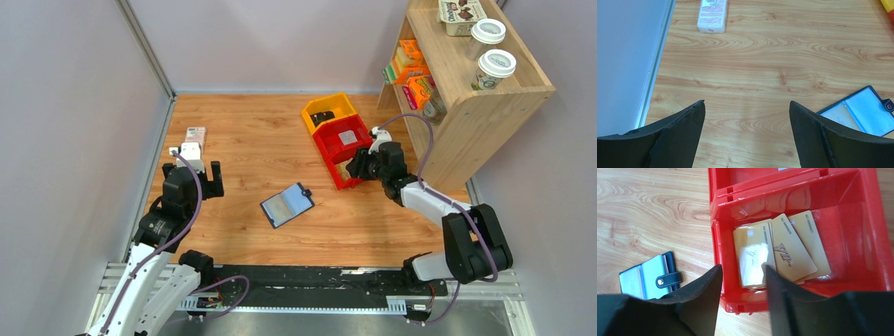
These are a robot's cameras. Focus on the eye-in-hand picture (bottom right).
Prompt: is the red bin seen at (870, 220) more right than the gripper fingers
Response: Yes

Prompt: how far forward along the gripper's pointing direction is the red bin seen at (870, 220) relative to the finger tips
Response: 1.0 centimeters along the approach axis.

